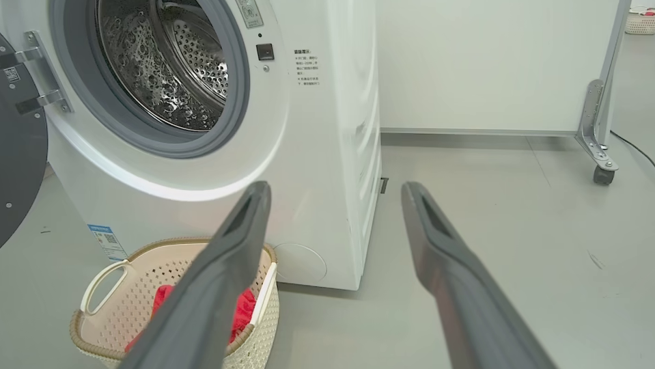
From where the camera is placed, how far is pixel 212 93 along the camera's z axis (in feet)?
2.793

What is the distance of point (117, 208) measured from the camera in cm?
62.3

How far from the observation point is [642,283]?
597 millimetres

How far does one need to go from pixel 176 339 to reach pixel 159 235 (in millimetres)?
657

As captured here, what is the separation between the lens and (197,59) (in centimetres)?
81.4

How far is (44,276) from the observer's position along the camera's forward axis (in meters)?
0.751

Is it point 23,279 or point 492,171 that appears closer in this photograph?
point 23,279

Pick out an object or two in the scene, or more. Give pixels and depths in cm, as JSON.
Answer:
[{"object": "white partition panel", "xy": [500, 18], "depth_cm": 84.9}]

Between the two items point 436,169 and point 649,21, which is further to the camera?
point 649,21

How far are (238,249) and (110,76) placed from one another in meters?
0.644

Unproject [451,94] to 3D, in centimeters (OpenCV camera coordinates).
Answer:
(35.9, -26.6, 98.4)

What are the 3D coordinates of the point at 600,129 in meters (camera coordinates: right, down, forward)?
(0.764, -0.155, 0.935)

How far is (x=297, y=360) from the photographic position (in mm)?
540

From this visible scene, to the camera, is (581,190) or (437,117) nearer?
(581,190)

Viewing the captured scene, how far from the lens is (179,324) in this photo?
0.211 ft

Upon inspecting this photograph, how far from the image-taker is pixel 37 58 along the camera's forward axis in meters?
0.495

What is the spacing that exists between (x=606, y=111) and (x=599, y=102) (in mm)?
31

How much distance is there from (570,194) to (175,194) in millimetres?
910
